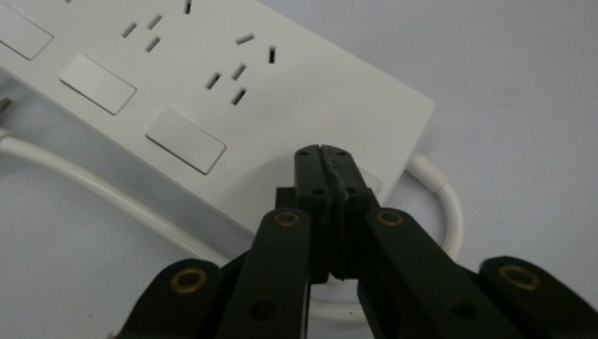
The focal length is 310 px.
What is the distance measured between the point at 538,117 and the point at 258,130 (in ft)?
0.46

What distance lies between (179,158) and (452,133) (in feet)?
0.41

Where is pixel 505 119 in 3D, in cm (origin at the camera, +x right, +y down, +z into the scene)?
(10.3, -2.5, 15.2)

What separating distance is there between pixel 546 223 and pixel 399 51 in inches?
4.24

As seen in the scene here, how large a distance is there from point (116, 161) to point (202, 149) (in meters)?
0.05

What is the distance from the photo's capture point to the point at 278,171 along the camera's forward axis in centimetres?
11.6

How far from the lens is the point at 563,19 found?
0.550ft

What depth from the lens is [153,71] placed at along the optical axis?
0.12 metres

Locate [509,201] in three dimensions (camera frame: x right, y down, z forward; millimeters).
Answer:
(98, 15, 141)

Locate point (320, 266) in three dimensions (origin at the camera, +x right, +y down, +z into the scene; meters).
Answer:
(0.006, 0.025, 0.080)

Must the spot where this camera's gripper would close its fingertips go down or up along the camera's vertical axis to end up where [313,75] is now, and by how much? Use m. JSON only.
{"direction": "up", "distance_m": 0.046}

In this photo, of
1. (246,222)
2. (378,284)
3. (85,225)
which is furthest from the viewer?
(85,225)

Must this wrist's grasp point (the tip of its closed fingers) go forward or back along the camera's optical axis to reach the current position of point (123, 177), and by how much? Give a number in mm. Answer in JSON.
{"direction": "forward", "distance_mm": 24}

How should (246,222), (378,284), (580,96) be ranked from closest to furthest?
(378,284)
(246,222)
(580,96)

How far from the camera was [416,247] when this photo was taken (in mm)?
64

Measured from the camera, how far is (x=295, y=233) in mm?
67

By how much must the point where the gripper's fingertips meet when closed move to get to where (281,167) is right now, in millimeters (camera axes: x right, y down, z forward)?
(-16, -8, 3)

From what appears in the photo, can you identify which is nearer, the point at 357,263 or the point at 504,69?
the point at 357,263

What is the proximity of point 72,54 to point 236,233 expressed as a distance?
0.10 m

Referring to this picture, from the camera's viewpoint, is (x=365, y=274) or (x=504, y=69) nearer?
(x=365, y=274)

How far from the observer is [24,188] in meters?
0.13

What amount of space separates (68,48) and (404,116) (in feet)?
0.46

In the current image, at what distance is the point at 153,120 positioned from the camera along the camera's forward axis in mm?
119

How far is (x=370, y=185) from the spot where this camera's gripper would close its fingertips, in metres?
0.02

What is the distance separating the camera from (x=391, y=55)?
0.519 feet

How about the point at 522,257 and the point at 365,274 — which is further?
the point at 522,257

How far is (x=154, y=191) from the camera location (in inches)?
5.35
